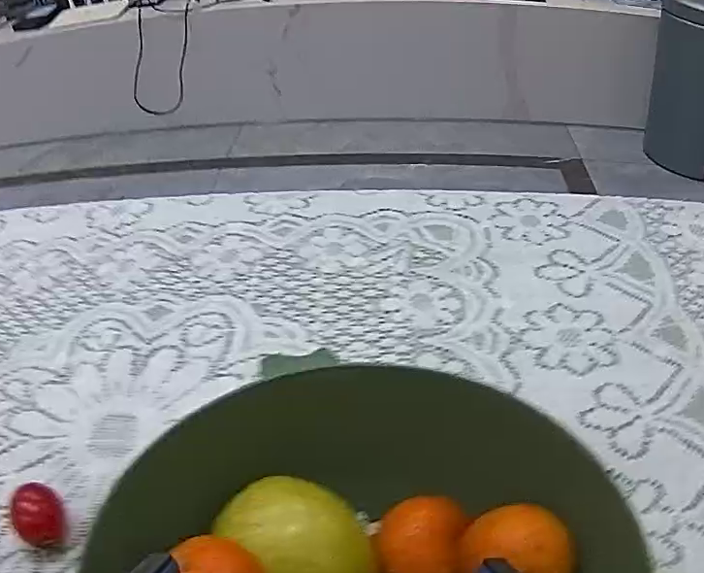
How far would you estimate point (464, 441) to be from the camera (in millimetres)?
294

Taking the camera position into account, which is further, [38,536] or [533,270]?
[533,270]

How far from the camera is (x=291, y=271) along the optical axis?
509 mm

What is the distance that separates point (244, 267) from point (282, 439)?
0.234 m

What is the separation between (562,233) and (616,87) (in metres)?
1.289

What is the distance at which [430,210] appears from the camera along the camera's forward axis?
1.869 ft

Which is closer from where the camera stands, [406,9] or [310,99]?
[406,9]

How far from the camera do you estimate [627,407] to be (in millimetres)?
386

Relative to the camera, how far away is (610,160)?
1.578 meters

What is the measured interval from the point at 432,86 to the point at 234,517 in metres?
1.554

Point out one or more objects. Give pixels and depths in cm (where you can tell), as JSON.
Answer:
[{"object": "yellow-green pear", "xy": [307, 556], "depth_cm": 25.6}, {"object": "green bowl", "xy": [370, 415], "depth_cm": 30.2}, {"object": "white lace cloth", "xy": [244, 288]}]

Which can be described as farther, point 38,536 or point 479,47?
point 479,47

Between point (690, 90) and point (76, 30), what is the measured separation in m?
1.430

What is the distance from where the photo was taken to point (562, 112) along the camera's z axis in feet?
5.573

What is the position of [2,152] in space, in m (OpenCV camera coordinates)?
(-0.943, -0.392, 1.811)

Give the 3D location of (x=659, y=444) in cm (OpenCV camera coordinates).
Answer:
(16.8, 8.1, 36.3)

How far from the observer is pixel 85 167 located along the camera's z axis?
5.505 ft

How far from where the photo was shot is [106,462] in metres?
0.368
